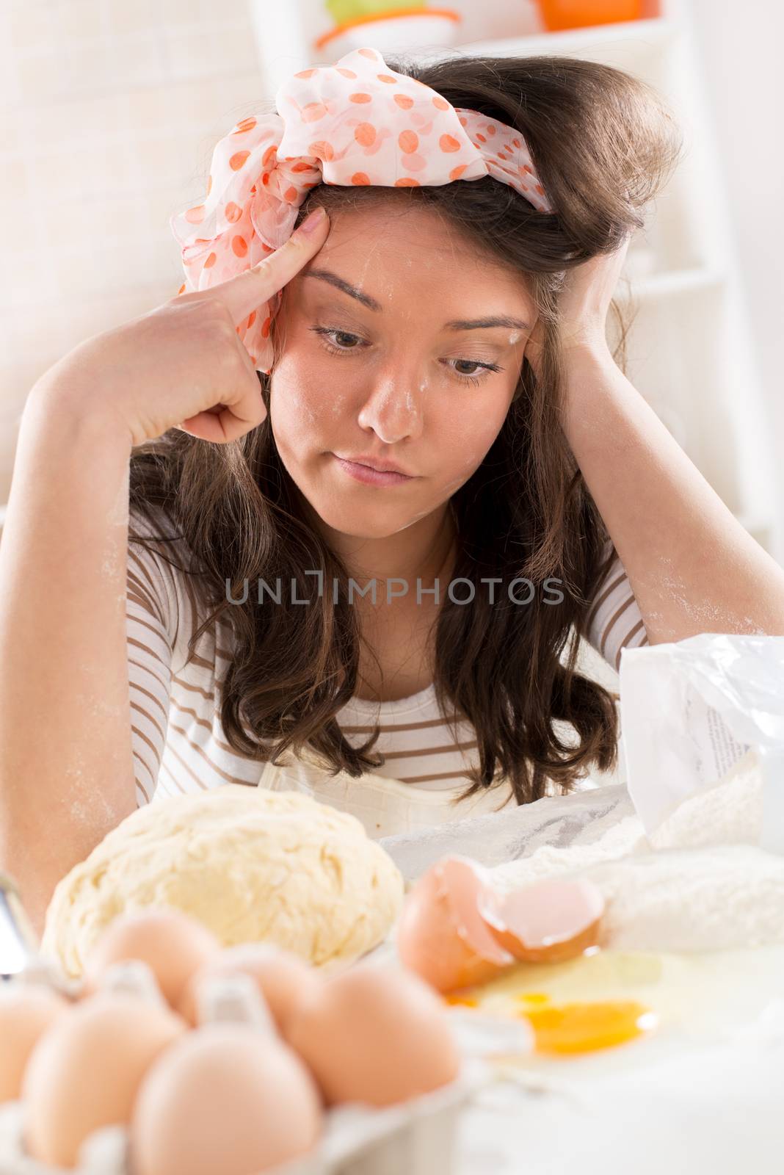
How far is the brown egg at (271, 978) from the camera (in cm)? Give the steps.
Opposite edges: (188, 983), (318, 994)
Physical span ≈ 3.6 cm
Span in the image = √((318 - 188)² + (994 - 983)²) = 130 px
Focal length ≈ 1080 px
Depth = focal length · physical span / span in the image = 1080 · 3.6 / 130 = 29.9 cm
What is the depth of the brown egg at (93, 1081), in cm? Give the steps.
Opposite edges: (136, 996), (39, 1160)
Physical span ≈ 4.6 cm
Span in the image = √((136 - 39)² + (1160 - 996)²) = 191 px
Depth = focal length · physical span / span in the image = 1080 · 4.6 / 191 = 26.0 cm
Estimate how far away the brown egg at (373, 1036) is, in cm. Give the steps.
Opposite edges: (287, 1036), (453, 1036)
Physical span ≈ 4.3 cm
Span in the image = 453 - 287 = 166 px
Depth = focal length · physical span / span in the image = 1080 · 4.3 / 166 = 28.0 cm
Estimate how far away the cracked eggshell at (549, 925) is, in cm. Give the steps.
Opposite edges: (481, 915), (603, 915)
Physical span ≈ 4.7 cm
Span in the image = 603 - 481 = 122 px
Depth = focal length · physical span / span in the image = 1080 · 4.7 / 122 = 41.6 cm
